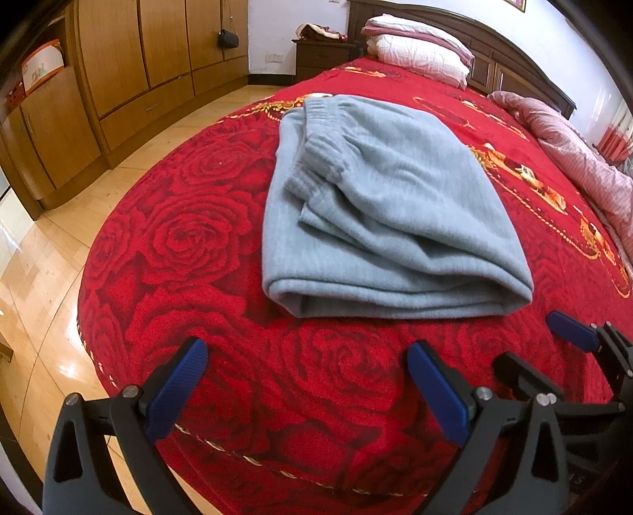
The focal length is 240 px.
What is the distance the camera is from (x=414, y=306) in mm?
106

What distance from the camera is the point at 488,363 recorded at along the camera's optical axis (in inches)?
3.93

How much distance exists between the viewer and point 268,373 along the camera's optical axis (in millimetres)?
101

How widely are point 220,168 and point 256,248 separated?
10.0 cm

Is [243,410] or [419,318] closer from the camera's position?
[243,410]

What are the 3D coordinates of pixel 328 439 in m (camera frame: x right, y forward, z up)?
(0.010, 0.087, -0.073)

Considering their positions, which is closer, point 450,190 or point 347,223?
point 347,223

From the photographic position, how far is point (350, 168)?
100mm

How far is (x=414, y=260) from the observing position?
100mm

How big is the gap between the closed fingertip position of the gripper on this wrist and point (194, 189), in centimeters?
13.6

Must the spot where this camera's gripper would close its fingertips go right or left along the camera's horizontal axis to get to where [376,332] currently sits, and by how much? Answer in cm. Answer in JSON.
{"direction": "right", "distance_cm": 3.4}

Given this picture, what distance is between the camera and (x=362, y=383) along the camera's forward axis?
9.9cm

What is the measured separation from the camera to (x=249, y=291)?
0.120 meters

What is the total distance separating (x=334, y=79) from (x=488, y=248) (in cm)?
61.3

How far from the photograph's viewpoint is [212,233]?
0.140 meters

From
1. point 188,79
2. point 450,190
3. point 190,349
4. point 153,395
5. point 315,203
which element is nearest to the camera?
point 153,395

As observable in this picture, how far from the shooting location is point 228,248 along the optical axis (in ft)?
0.438

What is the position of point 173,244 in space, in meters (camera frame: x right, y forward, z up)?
(-0.083, 0.135, 0.017)

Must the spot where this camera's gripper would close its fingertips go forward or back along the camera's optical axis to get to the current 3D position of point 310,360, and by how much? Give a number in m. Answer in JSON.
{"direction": "back", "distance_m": 0.026}

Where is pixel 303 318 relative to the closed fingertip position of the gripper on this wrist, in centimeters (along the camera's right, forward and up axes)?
(-0.1, -1.6, 1.2)

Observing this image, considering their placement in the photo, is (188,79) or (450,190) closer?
(450,190)

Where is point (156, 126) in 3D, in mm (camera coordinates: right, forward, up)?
(-970, 1138, 934)

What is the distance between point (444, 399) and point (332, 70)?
868 millimetres

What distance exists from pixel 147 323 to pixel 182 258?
0.143ft

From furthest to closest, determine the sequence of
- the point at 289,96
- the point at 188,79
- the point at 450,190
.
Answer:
the point at 188,79
the point at 289,96
the point at 450,190

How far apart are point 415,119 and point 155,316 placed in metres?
0.225

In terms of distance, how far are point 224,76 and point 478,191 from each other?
2211mm
